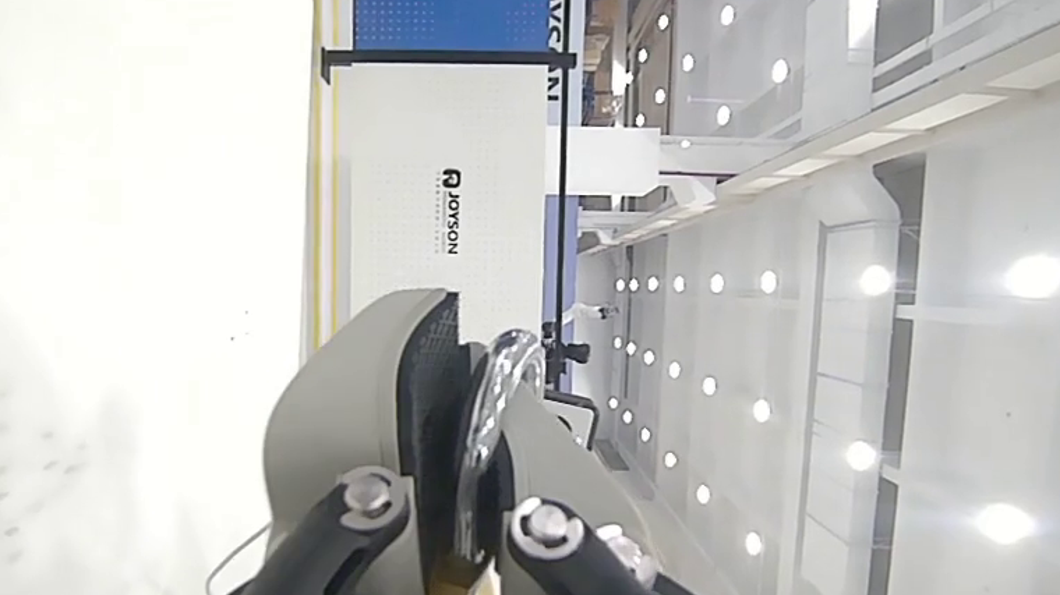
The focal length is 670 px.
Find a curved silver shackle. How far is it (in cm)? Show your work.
Location: (516, 356)
Endpoints: (451, 543), (527, 330)
Size in the image = √((527 − 451)² + (543 − 330)²) = 226 px
Physical size ≈ 5.0 cm
Distance from the camera = focal length × physical size / size in the image = 670 × 5.0 / 226 = 14.8 cm
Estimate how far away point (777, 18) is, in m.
6.264
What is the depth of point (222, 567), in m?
0.472
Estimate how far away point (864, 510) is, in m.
5.313
